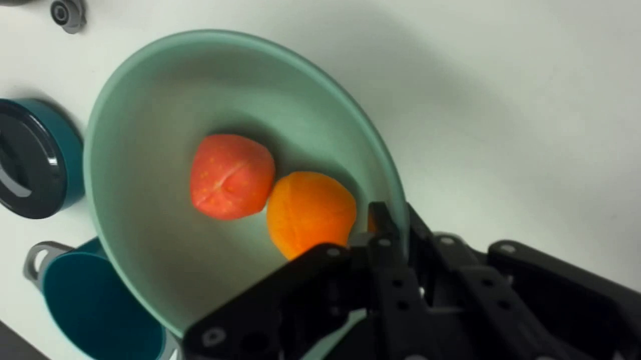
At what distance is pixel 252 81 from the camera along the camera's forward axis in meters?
0.189

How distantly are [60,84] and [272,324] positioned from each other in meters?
0.350

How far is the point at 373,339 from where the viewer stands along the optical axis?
3.39 inches

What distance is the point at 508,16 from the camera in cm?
23.3

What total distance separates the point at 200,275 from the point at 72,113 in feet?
0.737

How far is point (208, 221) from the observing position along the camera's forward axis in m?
0.240

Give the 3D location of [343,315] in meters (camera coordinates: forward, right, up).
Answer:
(0.124, 0.007, -0.045)

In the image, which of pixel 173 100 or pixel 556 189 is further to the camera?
pixel 556 189

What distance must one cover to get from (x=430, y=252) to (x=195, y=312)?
0.491 ft

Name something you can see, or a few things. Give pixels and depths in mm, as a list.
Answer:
- dark-lidded teal pan (37,160): 320 mm

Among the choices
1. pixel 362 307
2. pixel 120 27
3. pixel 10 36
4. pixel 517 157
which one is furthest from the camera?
pixel 10 36

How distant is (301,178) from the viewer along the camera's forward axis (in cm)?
20.8

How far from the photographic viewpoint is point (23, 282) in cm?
44.6

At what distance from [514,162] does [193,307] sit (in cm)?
23.1

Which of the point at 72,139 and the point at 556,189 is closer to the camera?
the point at 556,189

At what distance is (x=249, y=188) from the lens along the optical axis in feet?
0.676

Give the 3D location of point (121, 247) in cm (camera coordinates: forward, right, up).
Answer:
(20.0, -11.0, -3.6)

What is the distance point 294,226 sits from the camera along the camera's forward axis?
19.9 cm
